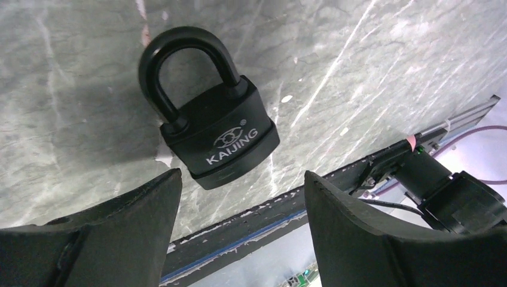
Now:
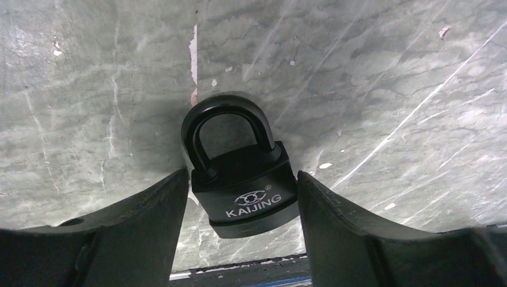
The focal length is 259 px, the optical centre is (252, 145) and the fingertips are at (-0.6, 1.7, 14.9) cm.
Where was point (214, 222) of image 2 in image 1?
[197, 174]
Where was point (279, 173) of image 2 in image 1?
[251, 104]
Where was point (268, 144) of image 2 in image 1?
[233, 79]
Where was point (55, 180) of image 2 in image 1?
out of view
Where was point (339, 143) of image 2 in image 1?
[297, 72]
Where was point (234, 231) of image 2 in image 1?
[216, 180]
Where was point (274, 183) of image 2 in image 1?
[248, 116]
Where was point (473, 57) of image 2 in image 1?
out of view
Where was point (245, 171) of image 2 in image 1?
[217, 111]
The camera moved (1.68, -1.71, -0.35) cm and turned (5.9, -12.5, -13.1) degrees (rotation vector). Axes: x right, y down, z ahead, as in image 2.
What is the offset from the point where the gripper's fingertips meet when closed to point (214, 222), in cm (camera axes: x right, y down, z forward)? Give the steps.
In image 1: (197, 174)
Lens distortion: small
With the camera's turn undone = (197, 174) rotated by (-5.9, 12.5, 13.1) degrees = (245, 193)
Parallax in x = 245 - 214 = 31 px
Pixels from centre = 245 - 252 = -7 px
Depth = (focal length * move right - pixels from centre * move ahead) / parallax = (259 * 1.68 - (-7) * (-0.35)) / 31 = (435.12 - 2.45) / 31 = 432.67 / 31 = 14.0 cm
Right of the camera = (x - centre x) * depth / focal length = (214 - 252) * 14.0 / 259 = -2.1 cm
Down from the camera = (y - centre y) * depth / focal length = (222 - 145) * 14.0 / 259 = 4.2 cm
From the fingertips = (right, down, depth) - fingertips = (-2.1, 4.2, 14.0) - (-0.6, 1.7, 14.9) = (-1.5, 2.5, -0.9) cm
Between the fingers? yes
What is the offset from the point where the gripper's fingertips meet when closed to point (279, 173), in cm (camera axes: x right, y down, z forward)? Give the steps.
In image 1: (251, 104)
Lens distortion: small
With the camera's turn undone = (251, 104) rotated by (-5.9, 12.5, 13.1) degrees = (314, 138)
Parallax in x = 314 - 279 = 35 px
Pixels from centre = 314 - 252 = 62 px
Depth = (focal length * move right - pixels from centre * move ahead) / parallax = (259 * 1.68 - 62 * (-0.35)) / 35 = (435.12 - (-21.7)) / 35 = 456.82 / 35 = 13.1 cm
Right of the camera = (x - centre x) * depth / focal length = (279 - 252) * 13.1 / 259 = 1.4 cm
Down from the camera = (y - centre y) * depth / focal length = (173 - 145) * 13.1 / 259 = 1.4 cm
From the fingertips = (right, down, depth) - fingertips = (1.4, 1.4, 13.1) - (-0.6, 1.7, 14.9) = (2.0, -0.3, -1.8) cm
Between the fingers? maybe
